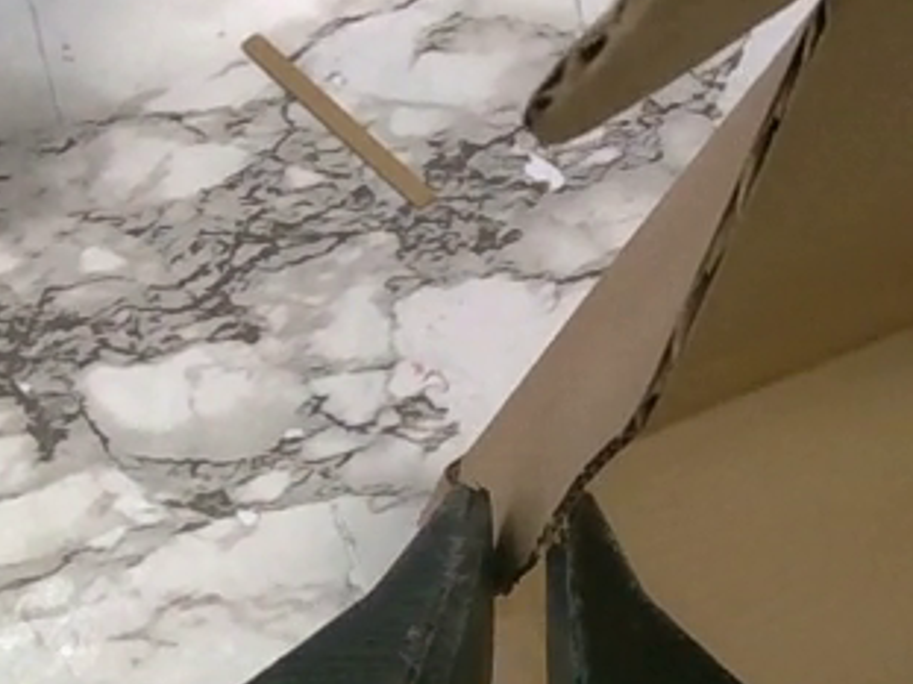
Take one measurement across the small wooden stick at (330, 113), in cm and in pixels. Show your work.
Actual size ≈ 5.0 cm
Edge pixels: (248, 39), (429, 202)
Apparent size = sqrt((429 - 248)^2 + (202 - 39)^2) = 244 px
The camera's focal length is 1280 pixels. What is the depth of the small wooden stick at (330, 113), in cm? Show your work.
Distance = focal length * actual size / apparent size = 1280 * 5.0 / 244 = 26.2 cm
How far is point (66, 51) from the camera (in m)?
0.252
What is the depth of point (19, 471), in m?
0.230
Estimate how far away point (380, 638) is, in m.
0.097
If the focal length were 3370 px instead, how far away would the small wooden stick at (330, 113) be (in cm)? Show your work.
Distance = focal length * actual size / apparent size = 3370 * 5.0 / 244 = 69.1 cm
